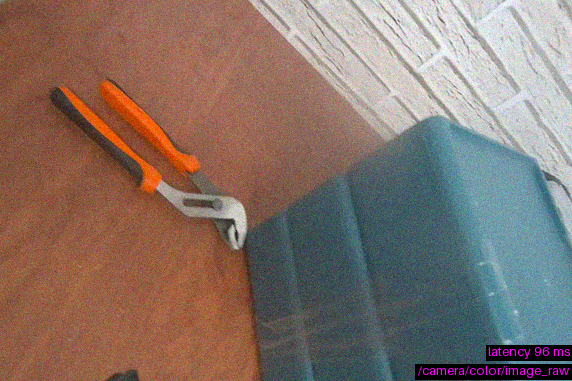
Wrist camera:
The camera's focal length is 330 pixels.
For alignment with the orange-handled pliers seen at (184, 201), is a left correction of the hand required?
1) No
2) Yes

2

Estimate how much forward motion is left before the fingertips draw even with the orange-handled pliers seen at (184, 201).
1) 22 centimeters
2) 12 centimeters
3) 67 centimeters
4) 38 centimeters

1

